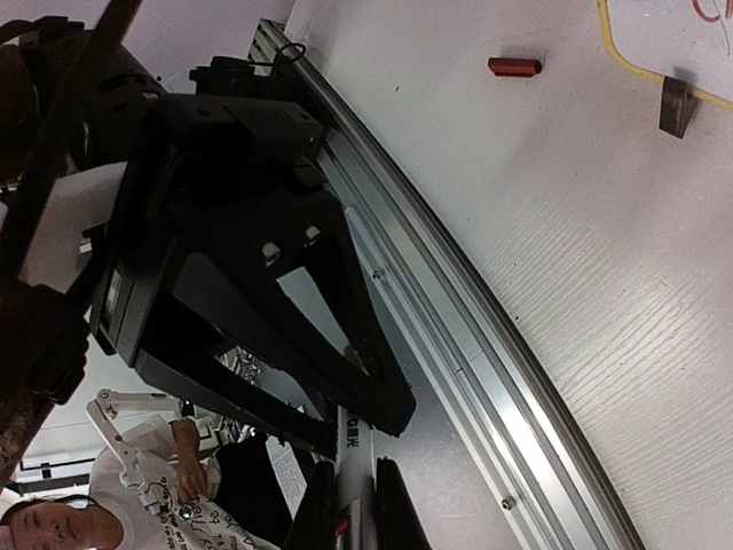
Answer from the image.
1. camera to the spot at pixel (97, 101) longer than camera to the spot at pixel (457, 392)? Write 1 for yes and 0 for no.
0
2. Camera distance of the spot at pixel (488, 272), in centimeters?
29.8 cm.
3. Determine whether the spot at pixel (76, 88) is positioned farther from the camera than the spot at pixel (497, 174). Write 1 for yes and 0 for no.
0
